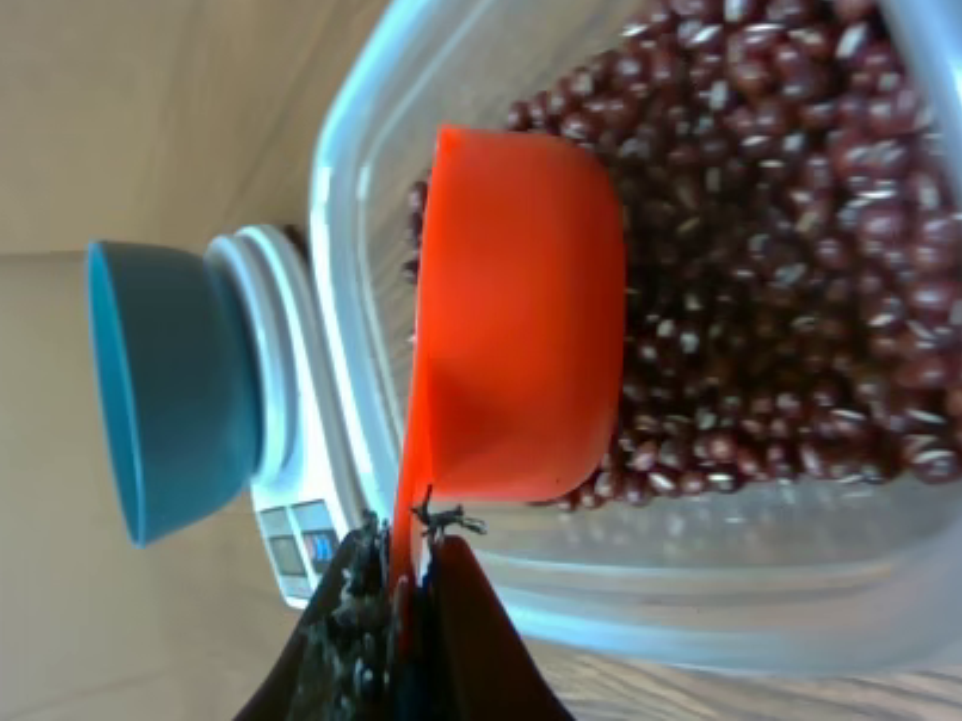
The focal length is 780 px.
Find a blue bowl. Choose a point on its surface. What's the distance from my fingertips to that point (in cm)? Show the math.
Where the fingertips would meet: pixel (424, 572), depth ≈ 9.5 cm
Blue bowl: pixel (180, 395), depth ≈ 35.8 cm
Forward = object depth − fingertip depth = 35.8 − 9.5 = 26.3 cm
Right of the fingertips ≈ -11.3 cm
Down from the fingertips ≈ 1.5 cm
Distance = √(forward² + right² + down²) = √(26.3² + (-11.3)² + 1.5²) = 28.7 cm
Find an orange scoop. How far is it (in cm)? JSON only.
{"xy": [519, 290], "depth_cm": 10.7}
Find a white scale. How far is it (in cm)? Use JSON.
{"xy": [306, 495], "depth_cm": 40.2}
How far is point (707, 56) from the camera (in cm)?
13.1
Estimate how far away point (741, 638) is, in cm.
18.5
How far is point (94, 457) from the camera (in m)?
1.127
